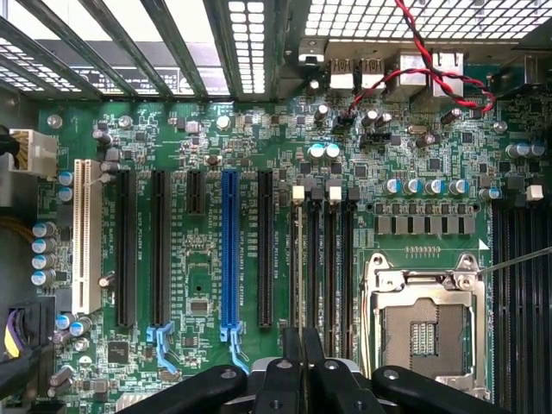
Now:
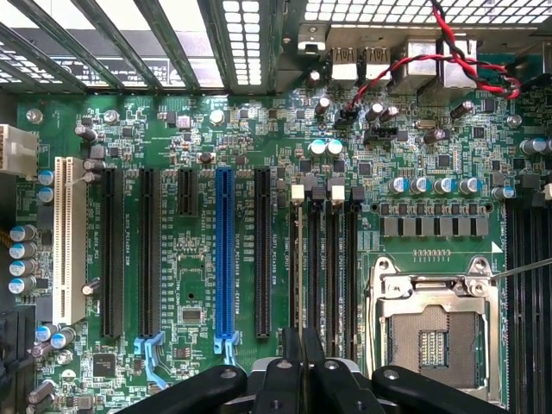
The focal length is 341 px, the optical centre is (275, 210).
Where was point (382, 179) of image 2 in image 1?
[377, 181]
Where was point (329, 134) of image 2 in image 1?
[328, 138]
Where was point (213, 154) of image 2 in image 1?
[219, 157]
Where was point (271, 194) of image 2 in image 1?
[273, 194]
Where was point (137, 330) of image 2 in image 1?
[149, 320]
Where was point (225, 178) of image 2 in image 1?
[231, 179]
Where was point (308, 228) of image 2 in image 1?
[307, 226]
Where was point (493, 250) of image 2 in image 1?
[480, 247]
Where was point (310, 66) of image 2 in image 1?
[310, 76]
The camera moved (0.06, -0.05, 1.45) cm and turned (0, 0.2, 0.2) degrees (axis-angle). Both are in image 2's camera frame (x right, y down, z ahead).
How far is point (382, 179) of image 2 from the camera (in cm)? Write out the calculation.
Same point in image 1: (377, 181)
Lens distortion: small
Without the rotation = (377, 181) rotated by (0, -0.2, -0.2) degrees = (376, 181)
Shift in x = 376 - 382 = -6 px, too small to triangulate
Depth ≈ 19.3 cm
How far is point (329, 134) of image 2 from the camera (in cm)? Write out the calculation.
Same point in image 1: (328, 138)
Lens distortion: small
Without the rotation = (328, 138) rotated by (0, -0.2, -0.2) degrees = (327, 138)
Shift in y = 138 - 134 = 4 px, too small to triangulate
Depth ≈ 19.2 cm
